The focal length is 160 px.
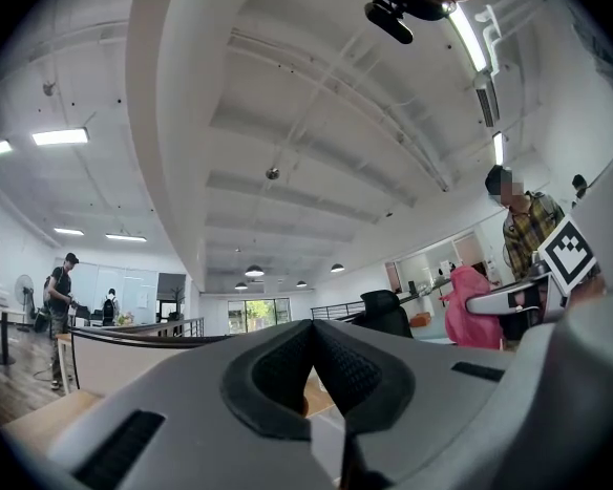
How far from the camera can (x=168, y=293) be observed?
3.383 m

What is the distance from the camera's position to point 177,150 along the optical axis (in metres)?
1.096

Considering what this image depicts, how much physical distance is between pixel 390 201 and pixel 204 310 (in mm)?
7032

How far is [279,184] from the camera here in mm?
3255

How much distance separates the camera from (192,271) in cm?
333.7

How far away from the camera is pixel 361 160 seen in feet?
9.232

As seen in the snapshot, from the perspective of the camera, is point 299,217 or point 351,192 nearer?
point 351,192

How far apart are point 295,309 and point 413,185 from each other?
5.786 metres

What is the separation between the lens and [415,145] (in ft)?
6.975

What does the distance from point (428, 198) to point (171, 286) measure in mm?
7885

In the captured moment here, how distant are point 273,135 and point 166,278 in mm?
4440

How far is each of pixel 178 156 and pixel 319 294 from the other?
6.064m

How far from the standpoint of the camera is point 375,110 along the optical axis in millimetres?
1721

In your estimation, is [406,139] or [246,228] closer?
[406,139]

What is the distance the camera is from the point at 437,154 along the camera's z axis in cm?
246.5

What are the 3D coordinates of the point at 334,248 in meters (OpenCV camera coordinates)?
(1.100, 0.127, 6.216)

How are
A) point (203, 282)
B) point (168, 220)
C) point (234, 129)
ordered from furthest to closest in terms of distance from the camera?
point (203, 282)
point (234, 129)
point (168, 220)

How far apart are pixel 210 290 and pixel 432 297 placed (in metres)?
6.320

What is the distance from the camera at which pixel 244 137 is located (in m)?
2.062

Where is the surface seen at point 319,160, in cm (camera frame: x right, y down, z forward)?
(22.5, -149.8, 258.1)

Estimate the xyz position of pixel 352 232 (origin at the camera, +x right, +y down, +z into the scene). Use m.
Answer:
(1.653, -0.457, 5.596)

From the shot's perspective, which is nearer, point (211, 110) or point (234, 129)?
point (211, 110)

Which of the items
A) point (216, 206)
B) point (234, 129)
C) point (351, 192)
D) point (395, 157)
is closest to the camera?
point (234, 129)
